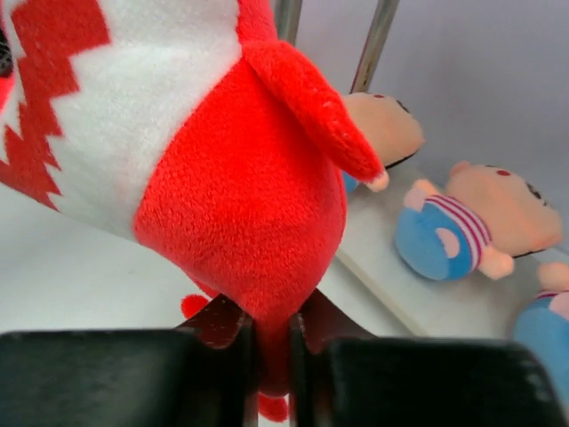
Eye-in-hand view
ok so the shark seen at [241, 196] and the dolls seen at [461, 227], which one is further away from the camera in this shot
dolls
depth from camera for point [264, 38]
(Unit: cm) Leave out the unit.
8.9
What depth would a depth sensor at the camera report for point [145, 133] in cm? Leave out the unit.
8.2
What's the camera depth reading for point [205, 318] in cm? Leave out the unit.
8.3
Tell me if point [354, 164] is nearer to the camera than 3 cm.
No.
